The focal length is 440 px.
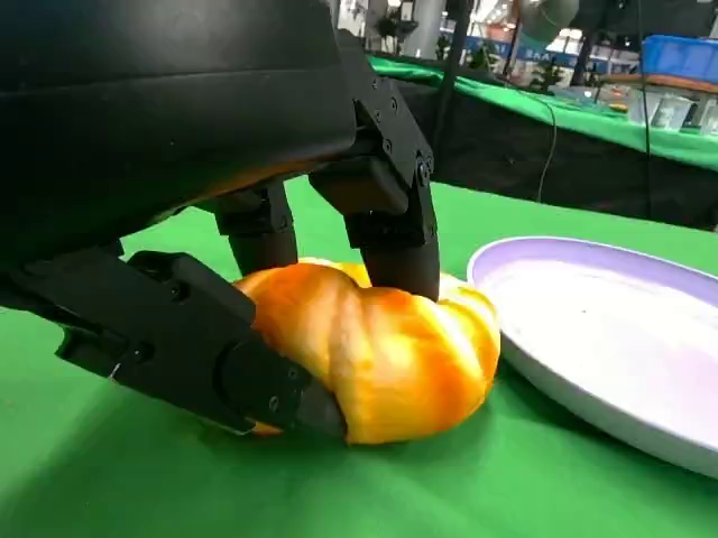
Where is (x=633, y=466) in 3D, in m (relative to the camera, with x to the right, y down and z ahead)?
(0.096, 0.070, 0.156)

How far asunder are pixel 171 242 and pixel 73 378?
0.425 ft

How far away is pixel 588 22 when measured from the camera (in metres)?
2.145

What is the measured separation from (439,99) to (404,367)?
823 mm

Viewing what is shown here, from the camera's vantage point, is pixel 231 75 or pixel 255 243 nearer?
pixel 231 75

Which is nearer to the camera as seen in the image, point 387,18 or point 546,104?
point 546,104

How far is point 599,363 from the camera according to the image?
21.0 centimetres

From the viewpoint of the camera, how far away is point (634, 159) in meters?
0.864

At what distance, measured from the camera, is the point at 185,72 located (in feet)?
0.201

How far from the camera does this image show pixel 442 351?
0.420ft

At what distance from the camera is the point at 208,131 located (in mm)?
64

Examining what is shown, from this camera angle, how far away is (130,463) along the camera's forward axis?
5.06 inches

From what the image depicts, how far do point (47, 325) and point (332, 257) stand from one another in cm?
15.6

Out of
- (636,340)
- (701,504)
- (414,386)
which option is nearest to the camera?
(414,386)

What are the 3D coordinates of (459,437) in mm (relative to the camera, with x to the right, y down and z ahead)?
(34, 60, 157)

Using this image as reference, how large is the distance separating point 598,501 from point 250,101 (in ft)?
0.507

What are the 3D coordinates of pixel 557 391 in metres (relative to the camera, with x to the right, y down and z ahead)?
(0.072, 0.045, 0.164)

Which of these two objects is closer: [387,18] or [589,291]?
[589,291]

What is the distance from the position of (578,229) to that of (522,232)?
0.074 meters

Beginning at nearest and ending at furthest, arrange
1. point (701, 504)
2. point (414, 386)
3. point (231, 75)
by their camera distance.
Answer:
1. point (231, 75)
2. point (414, 386)
3. point (701, 504)

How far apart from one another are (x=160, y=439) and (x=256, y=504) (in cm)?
3.9

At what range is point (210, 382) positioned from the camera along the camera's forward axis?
0.296 ft

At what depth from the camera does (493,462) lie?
14.8cm
